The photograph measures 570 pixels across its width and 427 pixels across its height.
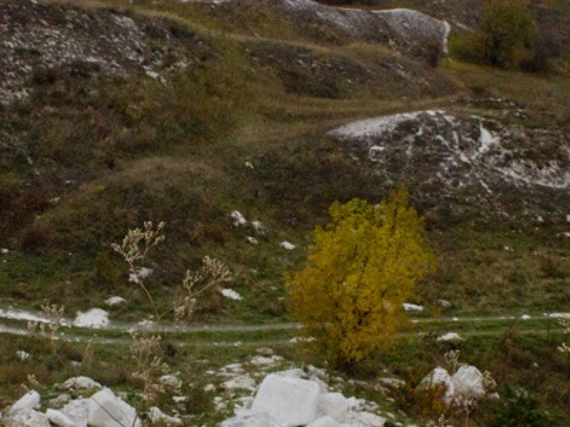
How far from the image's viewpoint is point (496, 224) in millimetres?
32956

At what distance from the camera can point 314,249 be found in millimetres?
20795

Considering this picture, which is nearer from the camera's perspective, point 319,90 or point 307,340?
point 307,340

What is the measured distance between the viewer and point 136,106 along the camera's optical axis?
3586cm

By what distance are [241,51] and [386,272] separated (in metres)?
30.5

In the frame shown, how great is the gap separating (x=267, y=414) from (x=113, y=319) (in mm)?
7338

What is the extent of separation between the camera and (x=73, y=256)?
2398 cm

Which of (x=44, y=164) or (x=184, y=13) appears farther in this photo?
(x=184, y=13)

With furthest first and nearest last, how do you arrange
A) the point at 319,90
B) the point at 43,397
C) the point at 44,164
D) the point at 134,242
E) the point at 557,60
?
the point at 557,60 > the point at 319,90 > the point at 44,164 > the point at 43,397 > the point at 134,242

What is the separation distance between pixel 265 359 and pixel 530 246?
51.6 ft

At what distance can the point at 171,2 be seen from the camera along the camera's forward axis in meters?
52.9

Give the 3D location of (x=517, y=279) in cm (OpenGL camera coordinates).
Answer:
(811, -236, -2821)

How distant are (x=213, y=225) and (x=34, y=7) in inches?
752

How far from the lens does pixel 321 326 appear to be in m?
19.4

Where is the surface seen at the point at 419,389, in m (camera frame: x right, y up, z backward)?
(3.15, -4.21, -18.70)

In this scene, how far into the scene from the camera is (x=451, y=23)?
75270 mm

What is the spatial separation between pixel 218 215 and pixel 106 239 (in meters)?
4.87

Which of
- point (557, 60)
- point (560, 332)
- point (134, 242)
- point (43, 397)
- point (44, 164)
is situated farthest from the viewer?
point (557, 60)

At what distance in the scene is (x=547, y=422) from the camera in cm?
1806

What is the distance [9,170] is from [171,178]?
6.39 meters

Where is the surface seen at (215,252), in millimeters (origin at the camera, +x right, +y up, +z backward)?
(-2416, -1350, -26090)

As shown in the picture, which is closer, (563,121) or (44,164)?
(44,164)

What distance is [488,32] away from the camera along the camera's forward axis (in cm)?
6824
